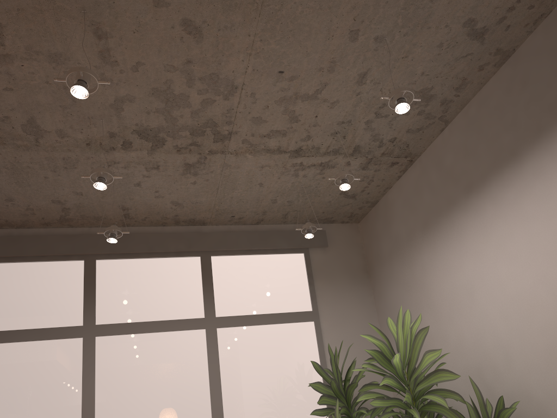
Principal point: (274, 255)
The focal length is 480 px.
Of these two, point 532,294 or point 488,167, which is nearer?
point 532,294

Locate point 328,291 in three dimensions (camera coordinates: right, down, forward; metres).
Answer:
(0.52, 0.35, 4.67)

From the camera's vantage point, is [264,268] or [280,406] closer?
[280,406]

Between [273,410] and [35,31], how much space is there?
323cm

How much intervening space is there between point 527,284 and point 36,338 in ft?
11.9

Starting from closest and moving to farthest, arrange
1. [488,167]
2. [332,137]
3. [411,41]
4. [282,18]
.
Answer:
1. [282,18]
2. [411,41]
3. [488,167]
4. [332,137]

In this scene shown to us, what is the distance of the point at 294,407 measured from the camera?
165 inches

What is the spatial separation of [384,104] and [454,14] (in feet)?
2.42

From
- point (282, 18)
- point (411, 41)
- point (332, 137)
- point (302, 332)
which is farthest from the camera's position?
point (302, 332)

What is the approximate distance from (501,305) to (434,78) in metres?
1.48

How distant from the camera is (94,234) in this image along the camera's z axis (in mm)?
4302

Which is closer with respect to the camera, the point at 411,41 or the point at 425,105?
the point at 411,41

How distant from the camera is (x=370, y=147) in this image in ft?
12.0

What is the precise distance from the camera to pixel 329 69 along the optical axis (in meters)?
2.79

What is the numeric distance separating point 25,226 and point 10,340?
3.27 ft

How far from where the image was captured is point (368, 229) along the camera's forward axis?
482 cm

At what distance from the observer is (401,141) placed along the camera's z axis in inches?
143

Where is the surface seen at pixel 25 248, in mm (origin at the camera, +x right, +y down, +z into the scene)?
(-2143, -62, 4121)

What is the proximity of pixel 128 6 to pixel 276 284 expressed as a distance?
2823 millimetres

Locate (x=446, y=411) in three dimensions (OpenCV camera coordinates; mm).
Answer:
(957, 869, 2685)

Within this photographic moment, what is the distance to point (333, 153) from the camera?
3.67 metres

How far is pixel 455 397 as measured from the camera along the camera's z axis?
2.75 metres

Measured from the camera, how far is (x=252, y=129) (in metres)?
3.25
